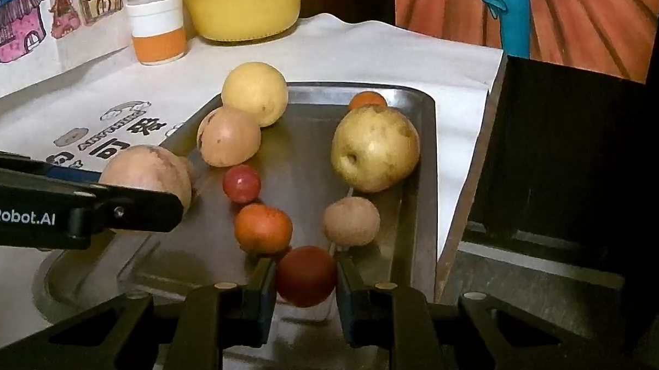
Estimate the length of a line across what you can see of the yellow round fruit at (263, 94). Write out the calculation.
Actual span ≈ 5.5 cm
Edge pixels: (229, 74), (285, 108)
Apparent span = √((285 - 229)² + (108 - 74)²) = 66 px
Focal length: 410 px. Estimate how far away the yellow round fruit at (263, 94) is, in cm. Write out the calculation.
Distance from the camera = focal length · actual span / apparent span = 410 · 5.5 / 66 = 34.2 cm
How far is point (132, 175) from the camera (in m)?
0.185
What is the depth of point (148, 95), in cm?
44.6
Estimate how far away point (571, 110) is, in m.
0.768
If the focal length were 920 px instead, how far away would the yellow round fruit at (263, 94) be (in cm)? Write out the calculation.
Distance from the camera = focal length · actual span / apparent span = 920 · 5.5 / 66 = 76.7 cm
